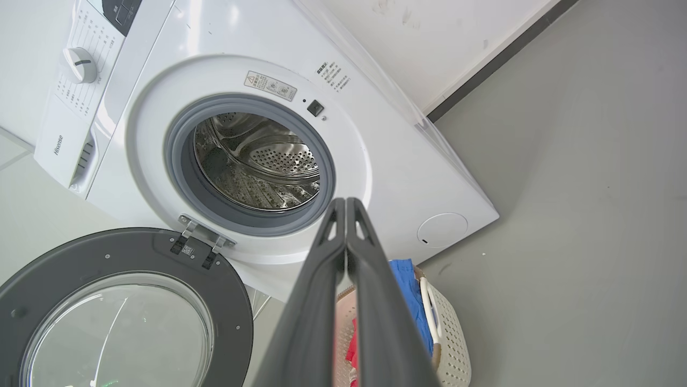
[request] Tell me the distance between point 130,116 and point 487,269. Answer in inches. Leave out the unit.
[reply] 30.0
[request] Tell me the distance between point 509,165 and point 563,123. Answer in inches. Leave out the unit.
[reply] 6.0
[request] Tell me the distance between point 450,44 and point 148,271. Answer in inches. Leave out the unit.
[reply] 42.6
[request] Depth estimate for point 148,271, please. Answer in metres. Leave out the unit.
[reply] 0.533
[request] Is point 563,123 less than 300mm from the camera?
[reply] No.
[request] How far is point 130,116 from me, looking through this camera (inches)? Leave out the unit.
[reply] 18.1
